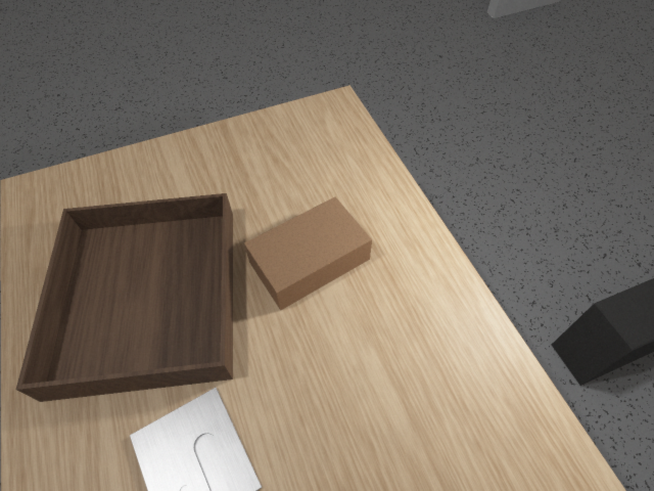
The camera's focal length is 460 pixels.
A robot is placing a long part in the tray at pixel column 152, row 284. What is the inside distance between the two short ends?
about 340 mm

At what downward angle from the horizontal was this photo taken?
about 56 degrees

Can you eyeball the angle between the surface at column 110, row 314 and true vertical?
about 90 degrees

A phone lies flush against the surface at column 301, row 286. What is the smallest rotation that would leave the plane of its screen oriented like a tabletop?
about 90 degrees

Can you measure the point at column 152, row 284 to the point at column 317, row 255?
about 322 mm

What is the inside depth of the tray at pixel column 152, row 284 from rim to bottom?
about 63 mm

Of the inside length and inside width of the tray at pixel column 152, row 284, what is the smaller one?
about 304 mm

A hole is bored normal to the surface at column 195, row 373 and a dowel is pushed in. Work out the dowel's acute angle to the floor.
about 1 degree

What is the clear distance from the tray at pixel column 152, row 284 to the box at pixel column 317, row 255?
about 33 mm

